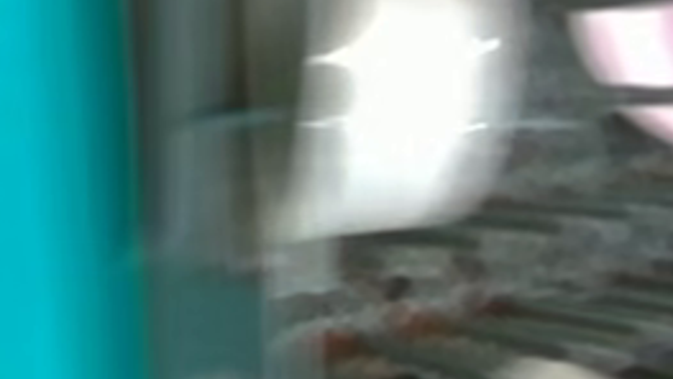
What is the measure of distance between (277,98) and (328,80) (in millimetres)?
43

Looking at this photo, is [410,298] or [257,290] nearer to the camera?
[257,290]

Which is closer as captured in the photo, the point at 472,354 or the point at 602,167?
the point at 472,354

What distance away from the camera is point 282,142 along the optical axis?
0.28 metres

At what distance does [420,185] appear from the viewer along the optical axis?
0.27 metres

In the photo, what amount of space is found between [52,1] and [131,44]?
35 mm

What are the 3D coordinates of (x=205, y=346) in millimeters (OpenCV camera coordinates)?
(-46, 54, 291)

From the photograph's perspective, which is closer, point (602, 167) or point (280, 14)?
point (280, 14)

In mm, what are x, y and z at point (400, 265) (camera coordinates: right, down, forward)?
(29, 35, 416)

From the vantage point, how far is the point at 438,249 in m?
0.43

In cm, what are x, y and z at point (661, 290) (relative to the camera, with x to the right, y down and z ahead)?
(19.5, 6.0, 56.0)

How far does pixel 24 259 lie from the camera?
0.971 ft

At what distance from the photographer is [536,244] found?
484 mm

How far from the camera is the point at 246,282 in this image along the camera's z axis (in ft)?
0.95

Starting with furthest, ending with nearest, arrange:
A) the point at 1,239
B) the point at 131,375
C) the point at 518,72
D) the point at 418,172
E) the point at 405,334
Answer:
the point at 518,72 → the point at 405,334 → the point at 131,375 → the point at 1,239 → the point at 418,172

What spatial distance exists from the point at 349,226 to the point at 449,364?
0.608 ft

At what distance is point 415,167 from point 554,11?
25.8 cm

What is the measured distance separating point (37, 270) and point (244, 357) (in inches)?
3.27

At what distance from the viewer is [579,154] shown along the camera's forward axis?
1.651 feet

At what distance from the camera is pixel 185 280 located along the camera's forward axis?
0.29 meters

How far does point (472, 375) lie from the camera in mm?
448

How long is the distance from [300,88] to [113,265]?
0.10m

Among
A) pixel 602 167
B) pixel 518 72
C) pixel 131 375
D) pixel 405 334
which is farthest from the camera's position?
pixel 602 167
